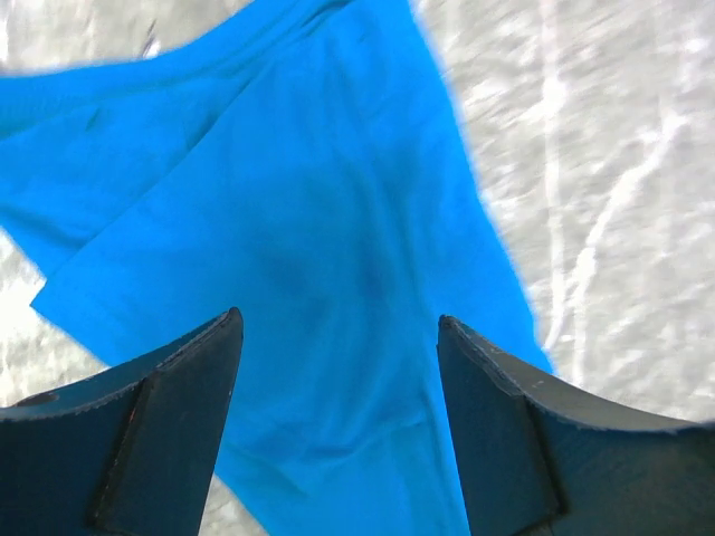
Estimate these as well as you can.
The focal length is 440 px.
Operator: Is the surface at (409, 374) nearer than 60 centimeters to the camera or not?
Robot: yes
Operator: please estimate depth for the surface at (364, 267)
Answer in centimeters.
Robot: roughly 23.9 centimeters
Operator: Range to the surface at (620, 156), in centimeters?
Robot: roughly 31.3 centimeters
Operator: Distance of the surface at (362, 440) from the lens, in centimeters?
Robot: roughly 24.3 centimeters
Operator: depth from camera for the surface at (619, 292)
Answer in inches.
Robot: roughly 12.5 inches
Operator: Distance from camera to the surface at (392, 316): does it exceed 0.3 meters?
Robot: no
